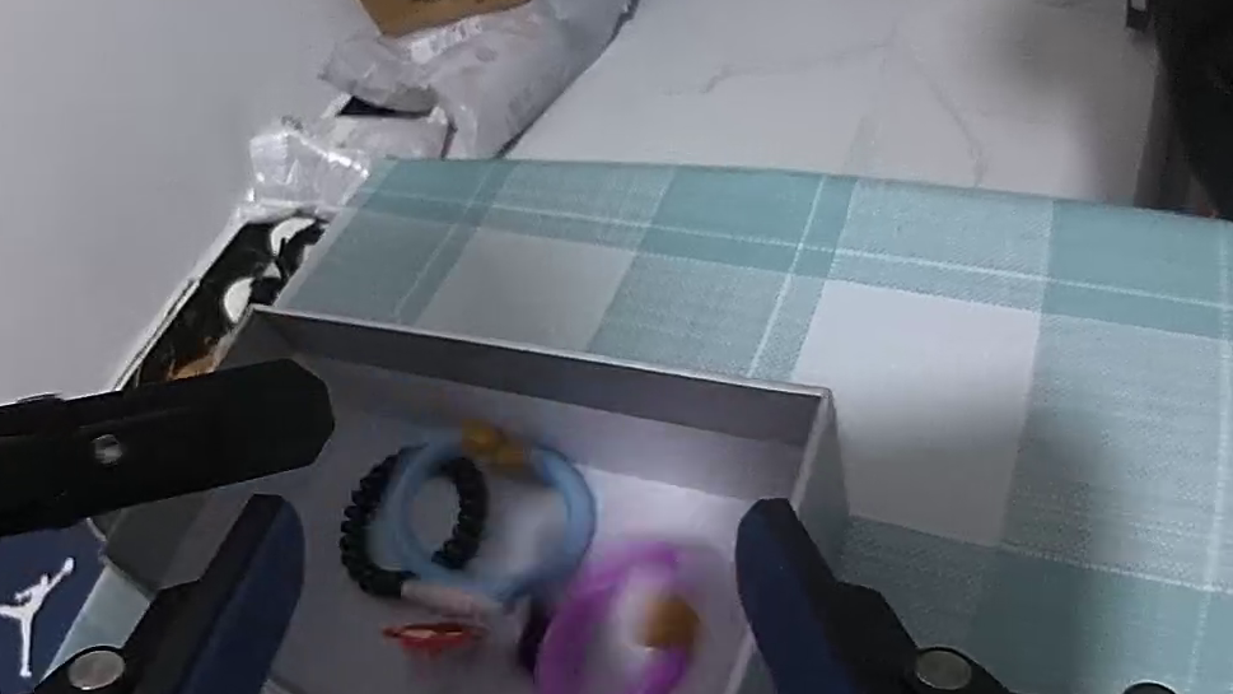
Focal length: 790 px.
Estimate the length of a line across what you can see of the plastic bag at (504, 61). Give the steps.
Real size ≈ 39.9 cm
Edges: (392, 109), (633, 7)
Size in pixels = √((633 - 392)² + (109 - 7)²) = 262 px
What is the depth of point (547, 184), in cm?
31.9
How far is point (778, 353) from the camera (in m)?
0.227
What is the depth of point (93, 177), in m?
0.942
